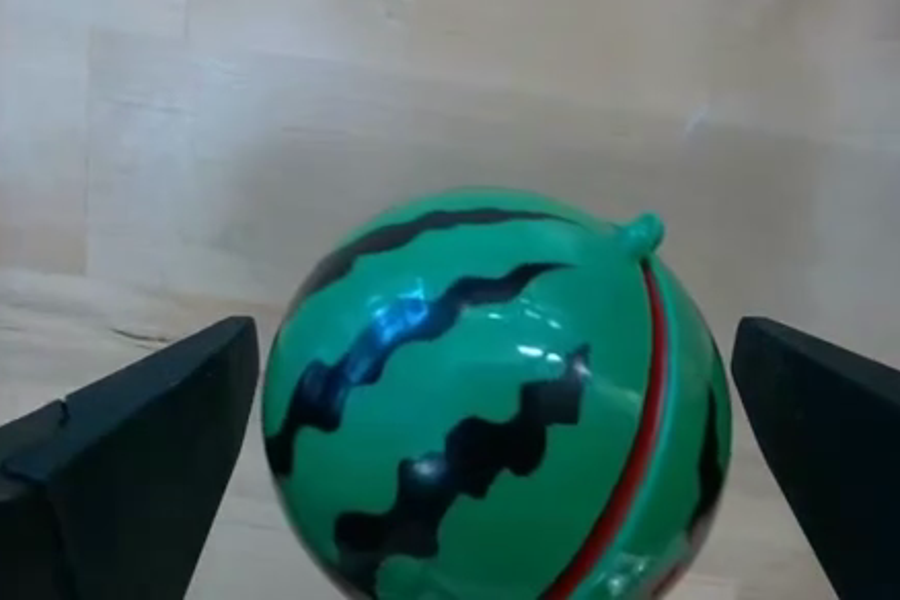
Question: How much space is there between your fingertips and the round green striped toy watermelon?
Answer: I'd put it at 3 centimeters.

